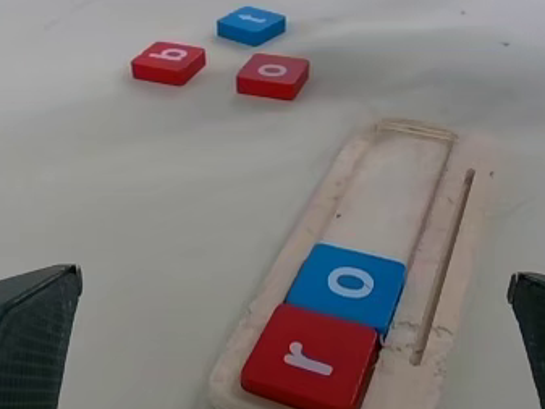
The surface at (x=455, y=251) from the surface at (x=361, y=340), distance in centimeters? Format: JSON
=> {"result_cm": 6.0}
From where this photo was taken, how far away is the surface at (x=28, y=371) in centimeters? Format: JSON
=> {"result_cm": 7.5}
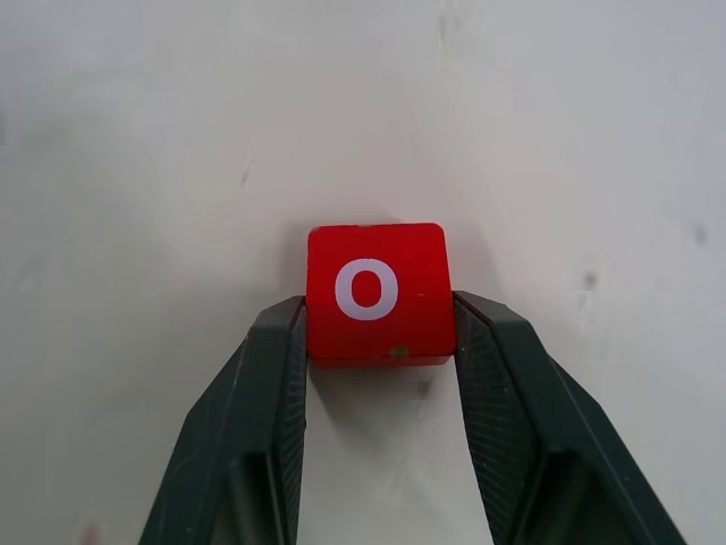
The surface at (x=512, y=420) from the surface at (x=518, y=407), distance in centimeters? Format: JSON
=> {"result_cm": 0.3}
From where this photo was taken, how far away is the surface at (x=464, y=30) in centimeters? Format: JSON
=> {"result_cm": 14.6}
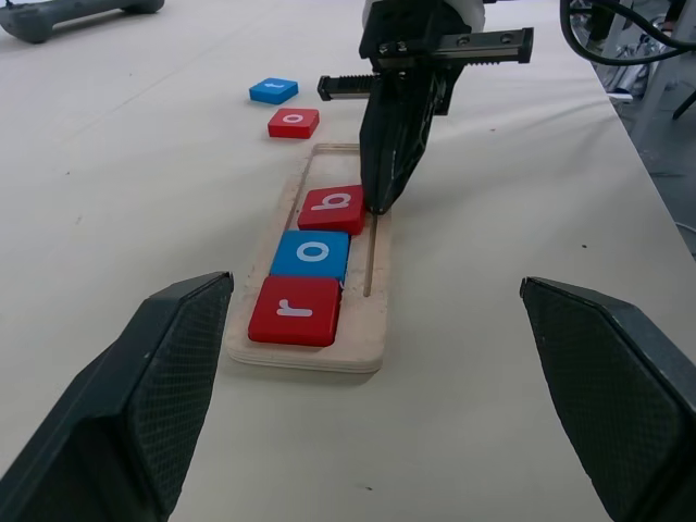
The surface at (x=442, y=283) from the surface at (x=599, y=431), distance in centimeters? Format: JSON
=> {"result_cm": 12.6}
From where this photo was taken, how far away is the surface at (x=98, y=131) in centimeters? Format: JSON
=> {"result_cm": 33.3}
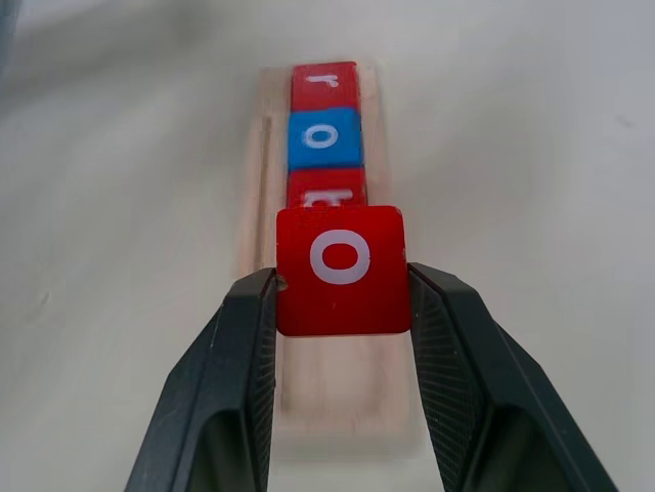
The surface at (x=220, y=359) from the surface at (x=450, y=470), distance in centimeters? Format: JSON
=> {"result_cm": 4.5}
From where this photo was taken, how far away is the surface at (x=260, y=470) in centimeters? Format: JSON
=> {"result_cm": 6.6}
